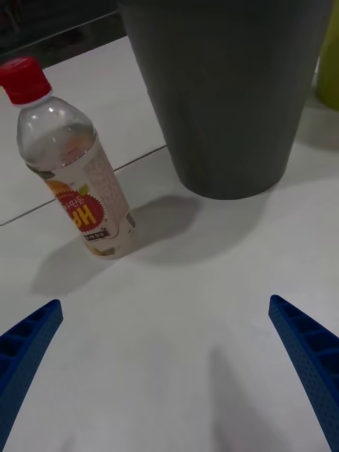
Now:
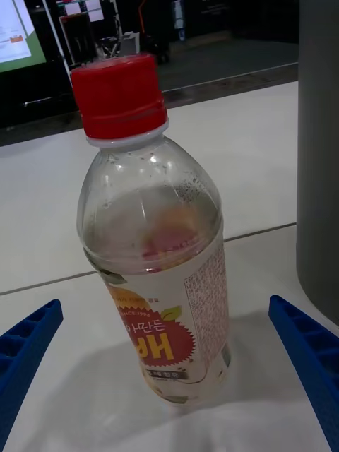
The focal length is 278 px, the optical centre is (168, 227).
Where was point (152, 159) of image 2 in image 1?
[50, 109]
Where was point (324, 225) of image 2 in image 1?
[170, 133]
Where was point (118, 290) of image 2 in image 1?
[52, 182]
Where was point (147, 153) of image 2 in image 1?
[46, 107]
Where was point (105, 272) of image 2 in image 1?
[43, 173]
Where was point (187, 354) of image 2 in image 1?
[102, 216]
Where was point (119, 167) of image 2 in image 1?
[34, 116]
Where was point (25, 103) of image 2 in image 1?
out of view
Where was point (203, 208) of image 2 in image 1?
[82, 130]
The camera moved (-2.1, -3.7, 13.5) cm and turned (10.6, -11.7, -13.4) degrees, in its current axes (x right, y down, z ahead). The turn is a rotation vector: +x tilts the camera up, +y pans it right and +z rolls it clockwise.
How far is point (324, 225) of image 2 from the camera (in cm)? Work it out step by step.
In image 1: (170, 133)
Lens distortion: small
Without the rotation = (170, 133) rotated by (-10.6, 11.7, 13.4) degrees = (242, 195)
Parallax in x = 242 - 324 = -82 px
Pixels from centre = 242 - 168 = 74 px
Depth = (focal length * move right - pixels from centre * move ahead) / parallax = (278 * (-2.1) - 74 * 13.5) / (-82) = (-583.8 - 999) / (-82) = -1582.8 / (-82) = 19.3 cm
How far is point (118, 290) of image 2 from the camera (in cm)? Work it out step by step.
In image 1: (52, 182)
Lens distortion: small
Without the rotation = (52, 182) rotated by (-10.6, 11.7, 13.4) degrees = (122, 217)
Parallax in y = 217 - 290 = -73 px
Pixels from centre = 217 - 227 = -10 px
Depth = (focal length * move down - pixels from centre * move ahead) / parallax = (278 * (-3.7) - (-10) * 13.5) / (-73) = (-1028.6 - (-135)) / (-73) = -893.6 / (-73) = 12.2 cm
